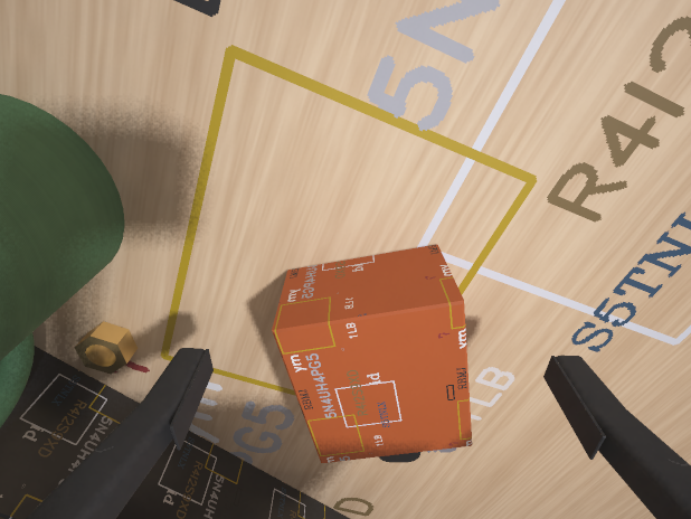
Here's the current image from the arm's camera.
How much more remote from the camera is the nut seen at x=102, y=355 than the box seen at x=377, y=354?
4.7 cm
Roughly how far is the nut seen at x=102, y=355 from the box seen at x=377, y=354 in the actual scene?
13.0 cm
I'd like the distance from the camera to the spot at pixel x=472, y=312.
16.4 cm
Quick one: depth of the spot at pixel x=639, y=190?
13.8 cm
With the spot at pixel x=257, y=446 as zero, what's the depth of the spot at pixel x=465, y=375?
-8.1 cm
